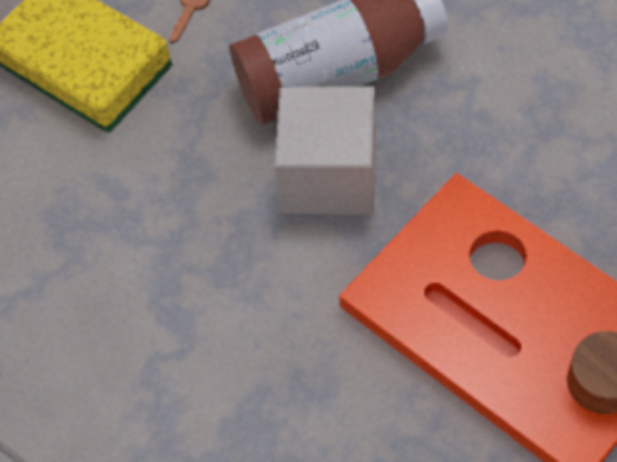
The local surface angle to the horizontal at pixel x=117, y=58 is 0°.
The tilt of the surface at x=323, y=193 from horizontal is 90°.
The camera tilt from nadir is 30°.
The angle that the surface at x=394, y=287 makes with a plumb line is 90°.
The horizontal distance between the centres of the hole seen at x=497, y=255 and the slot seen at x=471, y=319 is 1.5 inches.
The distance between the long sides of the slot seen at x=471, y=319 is 0.4 inches.
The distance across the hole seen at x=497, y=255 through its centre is 1.1 inches.
